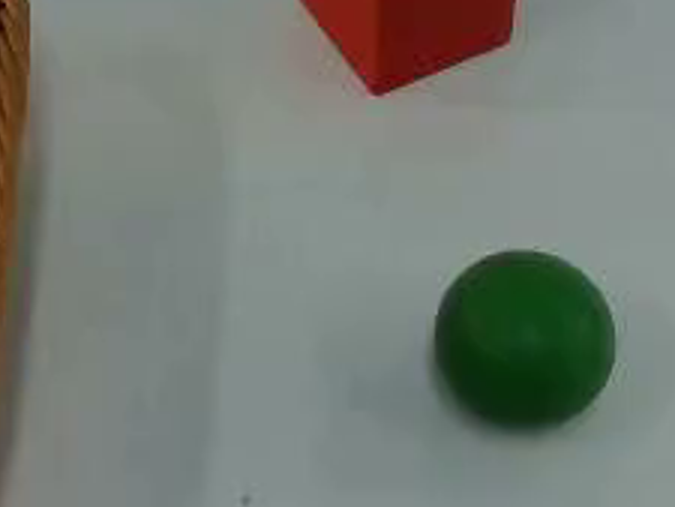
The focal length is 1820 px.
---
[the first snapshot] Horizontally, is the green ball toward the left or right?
Right
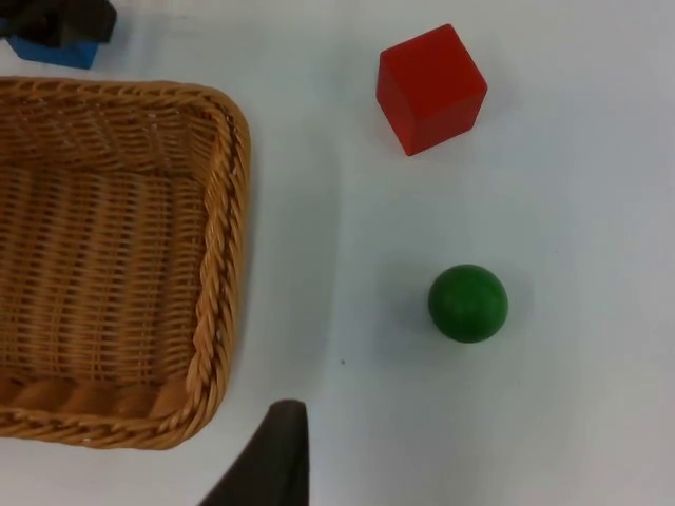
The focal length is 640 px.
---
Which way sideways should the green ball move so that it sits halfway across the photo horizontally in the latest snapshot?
Left
